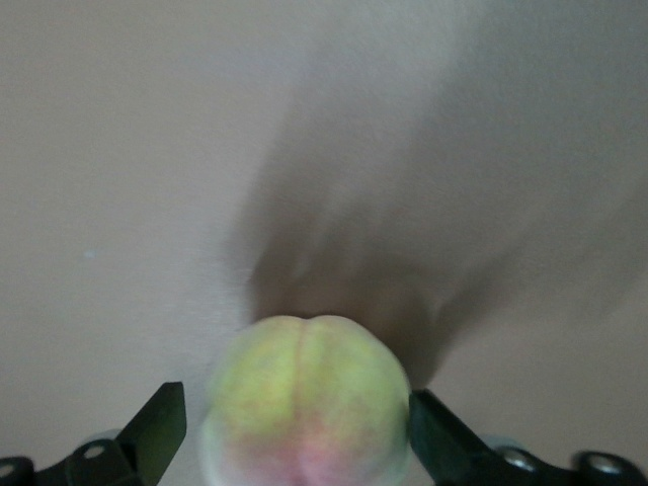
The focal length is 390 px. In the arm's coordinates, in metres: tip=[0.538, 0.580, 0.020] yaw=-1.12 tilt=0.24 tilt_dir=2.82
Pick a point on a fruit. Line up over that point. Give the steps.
Fruit: at (309, 394)
Where the gripper would land: (300, 387)
Error right in the image ~ 0.010 m
Error up in the image ~ 0.022 m
Image right, in the arm's axes = (cos(yaw), sin(yaw)) = (cos(-1.12), sin(-1.12)) = (0.436, -0.900)
Image up, in the arm's axes = (-sin(yaw), cos(yaw)) = (0.900, 0.436)
Move = error right * image right + error up * image up = 0.010 * (0.436, -0.900) + 0.022 * (0.900, 0.436) = (0.024, 0.001) m
New position = tip + move = (0.538, 0.580) + (0.024, 0.001) = (0.562, 0.581) m
Distance to move = sqrt(0.024**2 + 0.001**2) = 0.024 m
Lined up before the move (within 0.02 m)? 0.024 >= 0.02, so no
